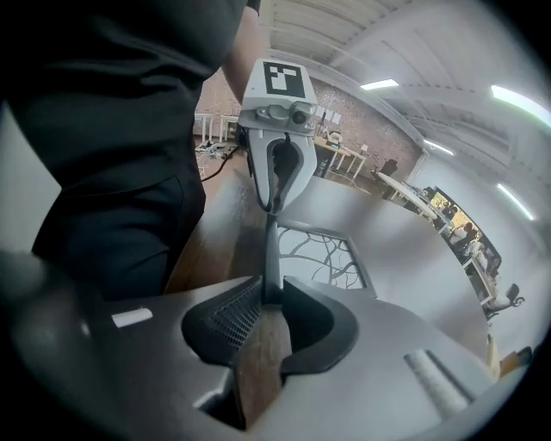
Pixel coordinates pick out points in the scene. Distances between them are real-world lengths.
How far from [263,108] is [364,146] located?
4.691 m

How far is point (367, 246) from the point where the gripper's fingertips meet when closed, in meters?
0.207

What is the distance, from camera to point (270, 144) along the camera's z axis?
160mm

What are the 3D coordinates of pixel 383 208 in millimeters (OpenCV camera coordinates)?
(349, -29, 345)

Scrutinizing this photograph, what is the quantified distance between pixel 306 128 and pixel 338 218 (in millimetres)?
183

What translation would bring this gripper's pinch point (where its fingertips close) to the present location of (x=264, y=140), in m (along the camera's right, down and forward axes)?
(-0.008, -0.154, 0.048)

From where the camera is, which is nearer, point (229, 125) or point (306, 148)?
point (306, 148)

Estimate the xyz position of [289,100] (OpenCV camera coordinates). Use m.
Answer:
(0.018, -0.153, 0.132)

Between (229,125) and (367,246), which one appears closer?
(367,246)

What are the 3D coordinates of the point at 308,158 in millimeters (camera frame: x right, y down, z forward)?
(46, -83, 169)

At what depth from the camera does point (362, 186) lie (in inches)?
128.73

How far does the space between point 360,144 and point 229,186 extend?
476.5 centimetres

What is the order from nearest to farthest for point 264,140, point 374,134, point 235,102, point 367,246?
point 264,140 → point 367,246 → point 235,102 → point 374,134

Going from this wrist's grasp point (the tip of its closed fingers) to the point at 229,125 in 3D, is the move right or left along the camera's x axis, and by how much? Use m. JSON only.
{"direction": "left", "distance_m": 1.151}

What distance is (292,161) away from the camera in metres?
0.181

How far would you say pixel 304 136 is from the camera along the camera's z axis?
167 millimetres

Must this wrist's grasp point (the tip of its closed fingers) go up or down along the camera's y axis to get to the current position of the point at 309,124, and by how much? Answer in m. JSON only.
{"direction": "up", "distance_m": 0.185}

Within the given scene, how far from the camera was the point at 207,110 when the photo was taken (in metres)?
2.472

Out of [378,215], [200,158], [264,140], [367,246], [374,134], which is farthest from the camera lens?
[374,134]

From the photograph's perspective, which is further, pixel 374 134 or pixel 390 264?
pixel 374 134

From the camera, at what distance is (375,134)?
10.188 ft

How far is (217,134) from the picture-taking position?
288.0cm

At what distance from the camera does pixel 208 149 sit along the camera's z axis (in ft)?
6.835

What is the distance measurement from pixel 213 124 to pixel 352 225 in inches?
152.71

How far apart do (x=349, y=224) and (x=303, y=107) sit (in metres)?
0.227

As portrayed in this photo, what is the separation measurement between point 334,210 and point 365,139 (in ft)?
15.531

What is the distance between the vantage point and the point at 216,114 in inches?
101.17
